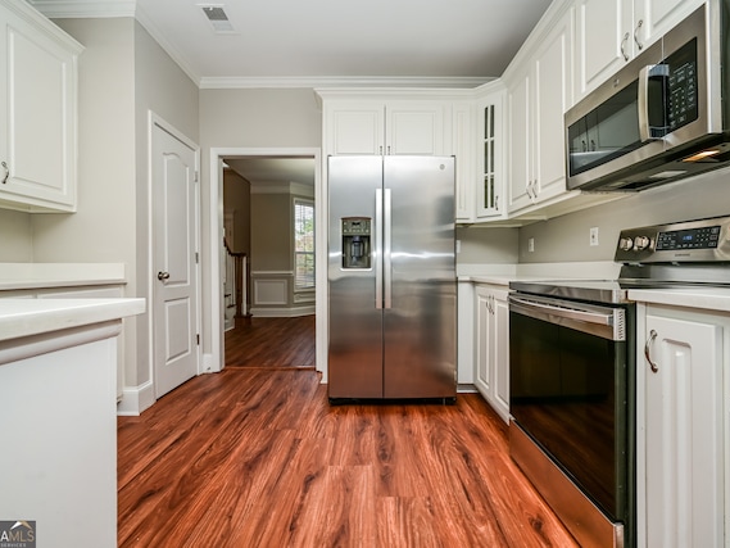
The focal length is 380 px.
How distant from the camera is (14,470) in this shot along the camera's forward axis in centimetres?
56

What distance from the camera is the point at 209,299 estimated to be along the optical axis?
3.44 meters

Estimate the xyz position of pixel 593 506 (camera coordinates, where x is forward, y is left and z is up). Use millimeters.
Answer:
(1242, -754, -767)

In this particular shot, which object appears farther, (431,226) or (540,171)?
(431,226)

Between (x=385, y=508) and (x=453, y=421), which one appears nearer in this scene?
(x=385, y=508)

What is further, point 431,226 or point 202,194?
point 202,194

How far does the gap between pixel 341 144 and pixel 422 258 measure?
1.13 metres

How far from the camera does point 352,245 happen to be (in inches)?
107

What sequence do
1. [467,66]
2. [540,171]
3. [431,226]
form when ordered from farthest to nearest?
[467,66]
[431,226]
[540,171]

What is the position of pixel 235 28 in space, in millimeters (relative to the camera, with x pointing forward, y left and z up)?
(2703, 934, 1766)

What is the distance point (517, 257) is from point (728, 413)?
2540 mm

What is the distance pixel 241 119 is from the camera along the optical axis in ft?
11.3

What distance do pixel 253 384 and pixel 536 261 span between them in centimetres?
250

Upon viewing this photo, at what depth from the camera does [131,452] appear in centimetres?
198

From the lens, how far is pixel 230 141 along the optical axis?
136 inches

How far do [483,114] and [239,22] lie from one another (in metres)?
1.90

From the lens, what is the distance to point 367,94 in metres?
2.94

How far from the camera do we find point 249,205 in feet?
23.0

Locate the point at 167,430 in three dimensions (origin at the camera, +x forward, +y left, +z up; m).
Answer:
(2.25, 1.18, -0.94)

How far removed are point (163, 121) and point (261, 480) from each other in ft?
8.44

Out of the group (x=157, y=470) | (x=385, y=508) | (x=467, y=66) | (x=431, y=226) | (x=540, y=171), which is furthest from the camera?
(x=467, y=66)

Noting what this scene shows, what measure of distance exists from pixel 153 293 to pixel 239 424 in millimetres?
1138

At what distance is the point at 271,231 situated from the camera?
708 cm
